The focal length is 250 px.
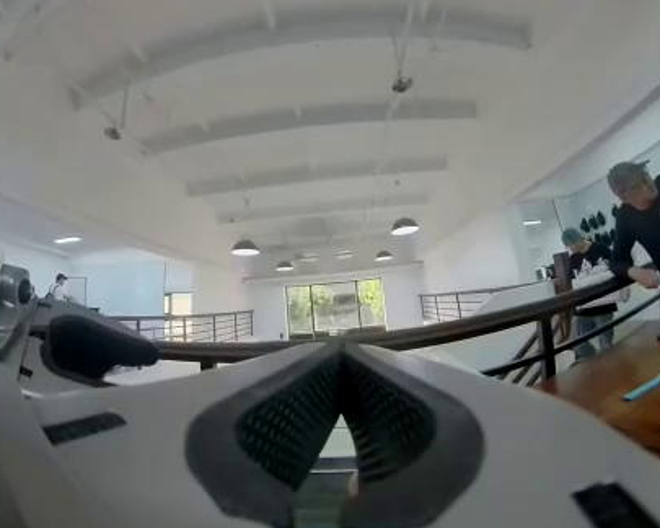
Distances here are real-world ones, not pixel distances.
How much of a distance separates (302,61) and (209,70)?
1.047m

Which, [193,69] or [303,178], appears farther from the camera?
[303,178]

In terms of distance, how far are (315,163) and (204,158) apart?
79.24 inches

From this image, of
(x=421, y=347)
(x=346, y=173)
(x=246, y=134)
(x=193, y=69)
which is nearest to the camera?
(x=421, y=347)

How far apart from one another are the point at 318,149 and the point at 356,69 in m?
1.673

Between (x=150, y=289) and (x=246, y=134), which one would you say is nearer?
(x=246, y=134)

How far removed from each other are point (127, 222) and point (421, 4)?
580.0 cm

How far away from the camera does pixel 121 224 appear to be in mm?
4019

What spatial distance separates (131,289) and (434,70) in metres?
7.411

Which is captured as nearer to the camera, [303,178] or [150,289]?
[303,178]

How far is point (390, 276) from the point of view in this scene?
6.857m

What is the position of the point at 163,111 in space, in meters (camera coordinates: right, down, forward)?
(-2.314, -1.970, 2.605)

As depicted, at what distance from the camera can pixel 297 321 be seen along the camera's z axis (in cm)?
702.7

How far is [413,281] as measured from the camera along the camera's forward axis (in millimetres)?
6770

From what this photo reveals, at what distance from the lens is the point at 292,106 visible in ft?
9.505

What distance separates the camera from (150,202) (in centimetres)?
448.1

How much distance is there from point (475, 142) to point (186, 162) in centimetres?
503.7

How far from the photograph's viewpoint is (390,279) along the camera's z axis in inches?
269.77

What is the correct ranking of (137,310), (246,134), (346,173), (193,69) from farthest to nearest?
(137,310), (346,173), (246,134), (193,69)

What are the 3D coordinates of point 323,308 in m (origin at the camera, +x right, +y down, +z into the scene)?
(-0.188, 1.271, 6.971)

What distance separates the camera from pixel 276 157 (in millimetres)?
4045

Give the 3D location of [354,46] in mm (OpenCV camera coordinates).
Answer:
(210, -2119, 1833)

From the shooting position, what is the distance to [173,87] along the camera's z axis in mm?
2236
